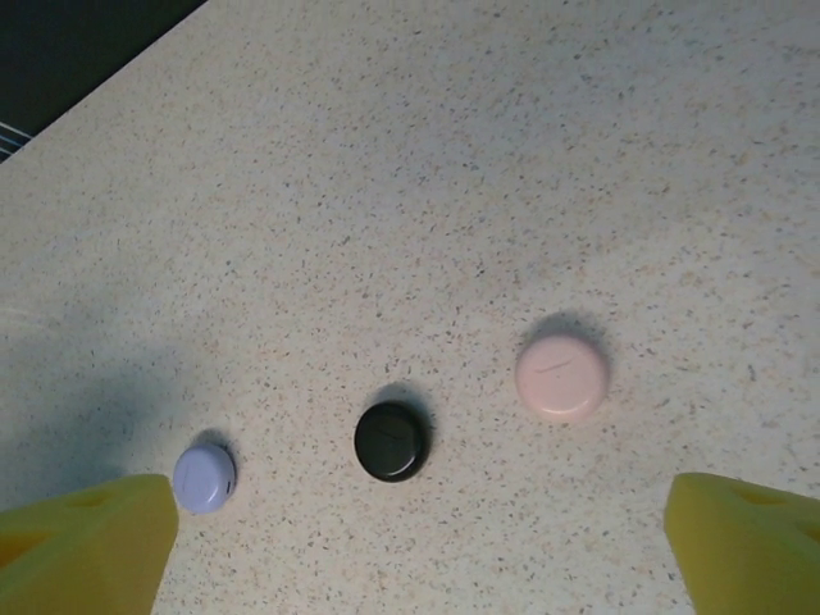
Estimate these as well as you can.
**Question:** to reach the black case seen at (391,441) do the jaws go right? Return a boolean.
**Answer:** False

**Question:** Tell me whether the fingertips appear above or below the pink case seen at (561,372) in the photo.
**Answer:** Below

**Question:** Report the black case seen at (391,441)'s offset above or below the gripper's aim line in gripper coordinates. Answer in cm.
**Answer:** 12.9 cm down

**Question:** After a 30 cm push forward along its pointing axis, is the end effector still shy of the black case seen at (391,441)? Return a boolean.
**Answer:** False

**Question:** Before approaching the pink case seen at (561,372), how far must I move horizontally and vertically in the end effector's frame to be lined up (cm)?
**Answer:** 7.7 cm right / 7.3 cm down

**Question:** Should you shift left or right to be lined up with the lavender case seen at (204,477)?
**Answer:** Left

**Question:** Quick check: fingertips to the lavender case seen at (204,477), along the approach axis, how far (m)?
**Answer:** 0.196 m

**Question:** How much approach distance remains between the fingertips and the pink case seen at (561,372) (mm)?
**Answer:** 155 mm

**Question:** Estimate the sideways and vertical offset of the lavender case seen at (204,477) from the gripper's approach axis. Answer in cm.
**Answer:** 14.9 cm left / 18.8 cm down

